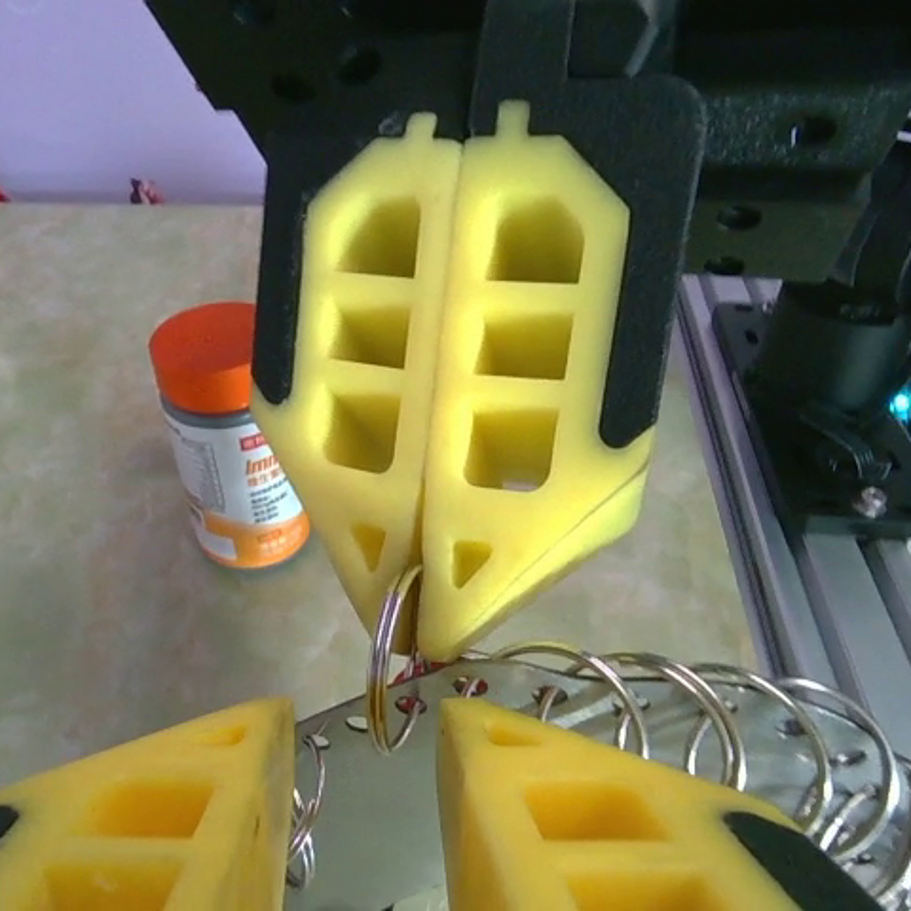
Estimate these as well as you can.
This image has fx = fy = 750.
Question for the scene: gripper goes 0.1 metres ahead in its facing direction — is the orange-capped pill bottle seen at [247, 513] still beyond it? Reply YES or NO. YES
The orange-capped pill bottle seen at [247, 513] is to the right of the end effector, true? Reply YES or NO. NO
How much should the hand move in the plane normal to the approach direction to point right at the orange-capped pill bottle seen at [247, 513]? left: 0.049 metres, down: 0.098 metres
